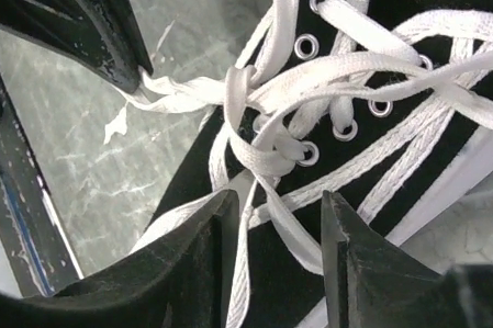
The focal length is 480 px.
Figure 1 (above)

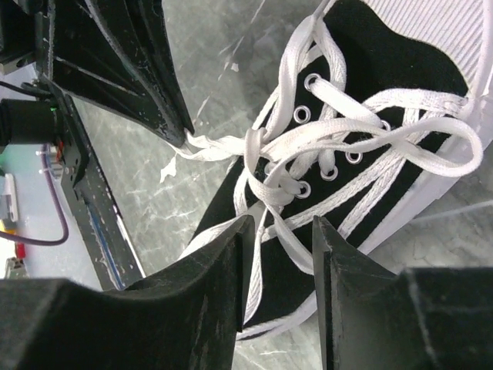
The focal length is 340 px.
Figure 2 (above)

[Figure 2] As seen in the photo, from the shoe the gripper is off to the left.
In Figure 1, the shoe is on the right.
